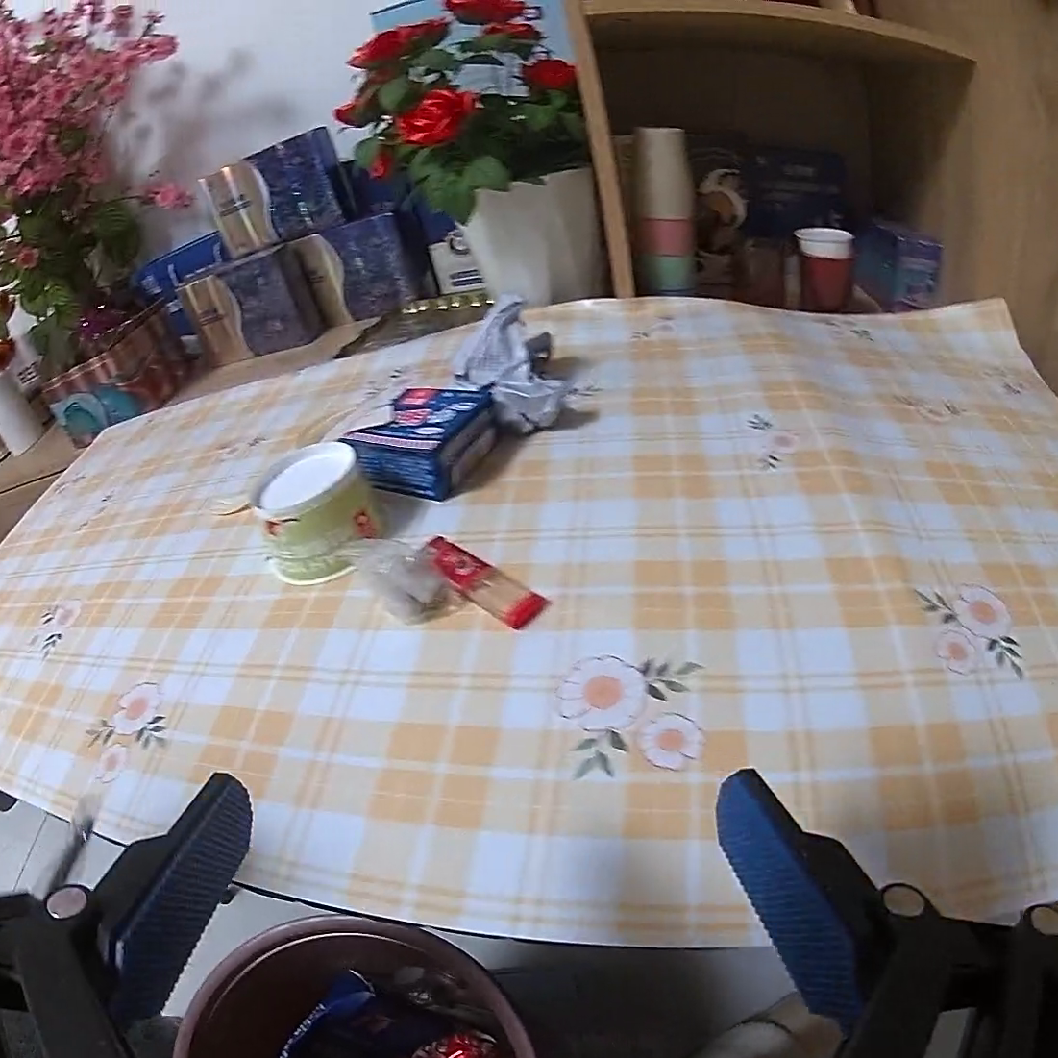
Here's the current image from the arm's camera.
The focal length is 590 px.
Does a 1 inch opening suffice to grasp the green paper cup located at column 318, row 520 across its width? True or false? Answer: False
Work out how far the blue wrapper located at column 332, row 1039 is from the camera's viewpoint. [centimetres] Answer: About 36.6 centimetres.
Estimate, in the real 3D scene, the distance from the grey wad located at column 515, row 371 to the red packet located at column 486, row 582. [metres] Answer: I'd say 0.197 metres.
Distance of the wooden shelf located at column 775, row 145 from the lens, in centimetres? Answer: It's roughly 55.0 centimetres from the lens.
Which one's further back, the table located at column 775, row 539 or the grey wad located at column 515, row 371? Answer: The grey wad is further away.
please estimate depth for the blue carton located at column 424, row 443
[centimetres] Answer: I'd estimate 36.3 centimetres.
